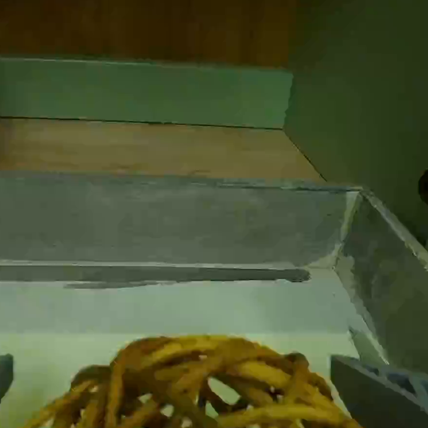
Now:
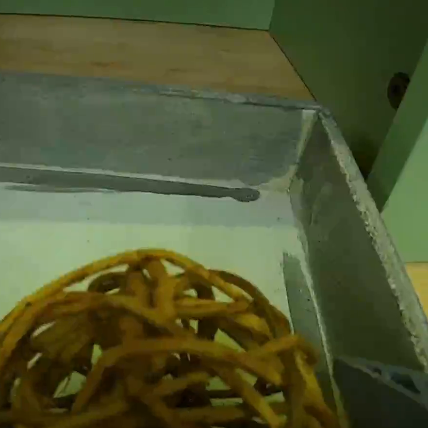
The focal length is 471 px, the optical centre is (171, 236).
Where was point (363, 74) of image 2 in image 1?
[390, 171]
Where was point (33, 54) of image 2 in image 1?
[58, 157]
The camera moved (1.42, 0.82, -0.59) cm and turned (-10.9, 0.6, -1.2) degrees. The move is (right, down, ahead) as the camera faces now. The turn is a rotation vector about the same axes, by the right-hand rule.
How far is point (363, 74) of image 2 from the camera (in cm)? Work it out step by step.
Same point in image 1: (390, 171)
Lens distortion: too large to triangulate
Depth ≈ 25.3 cm
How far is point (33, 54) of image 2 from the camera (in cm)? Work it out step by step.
Same point in image 1: (58, 157)
Lens distortion: too large to triangulate
Depth ≈ 33.1 cm
